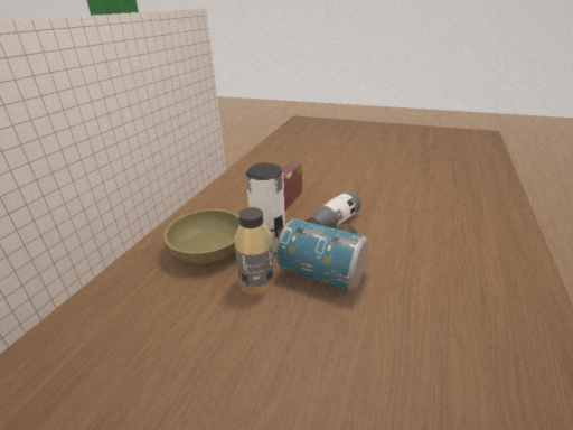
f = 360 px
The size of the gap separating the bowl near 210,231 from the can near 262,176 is 0.4in.
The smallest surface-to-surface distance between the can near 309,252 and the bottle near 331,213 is 1.1in.
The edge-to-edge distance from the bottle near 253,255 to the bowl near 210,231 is 1.2in.
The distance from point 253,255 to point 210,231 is 7.1in.
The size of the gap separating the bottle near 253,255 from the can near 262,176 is 1.5in.
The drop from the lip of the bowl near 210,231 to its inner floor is 1.2in.
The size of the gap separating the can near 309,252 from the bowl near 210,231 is 2.7in.
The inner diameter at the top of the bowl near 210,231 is 4.5in.
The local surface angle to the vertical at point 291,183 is 0°.
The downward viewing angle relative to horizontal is 31°.
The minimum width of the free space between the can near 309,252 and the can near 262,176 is 0.8in.
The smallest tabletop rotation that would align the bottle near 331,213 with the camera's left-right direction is 47°.
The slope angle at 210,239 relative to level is 0°.
